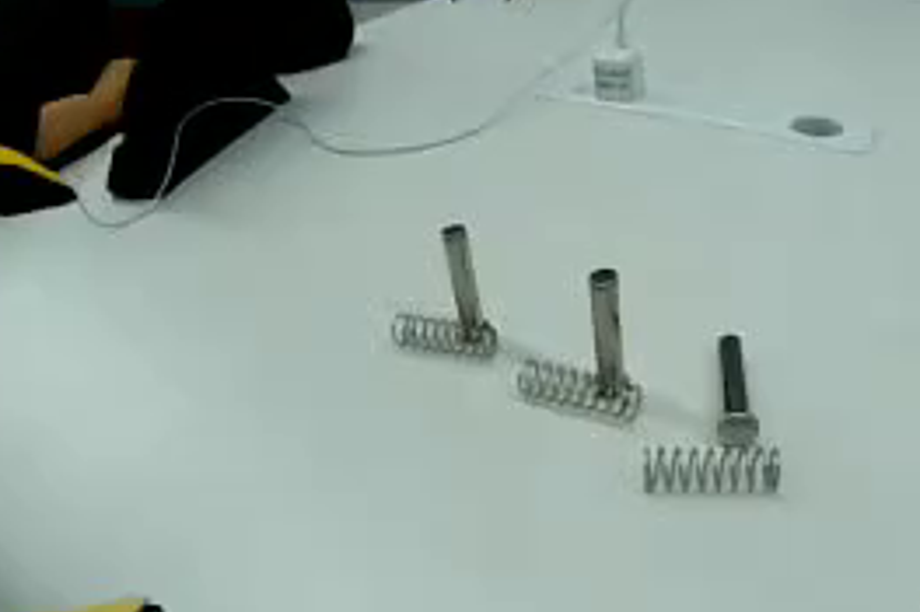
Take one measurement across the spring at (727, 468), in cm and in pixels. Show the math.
True size ≈ 5.0 cm
Edges: (645, 468), (778, 468)
Size in pixels = 778 - 645 = 133 px
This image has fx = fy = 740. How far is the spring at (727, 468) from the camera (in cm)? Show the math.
Distance = focal length · true size / size in pixels = 740 · 5.0 / 133 = 27.8 cm
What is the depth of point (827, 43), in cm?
71.4
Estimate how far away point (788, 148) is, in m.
0.502
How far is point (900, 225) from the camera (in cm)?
40.2
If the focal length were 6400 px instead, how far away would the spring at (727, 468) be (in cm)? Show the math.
Distance = focal length · true size / size in pixels = 6400 · 5.0 / 133 = 240.6 cm
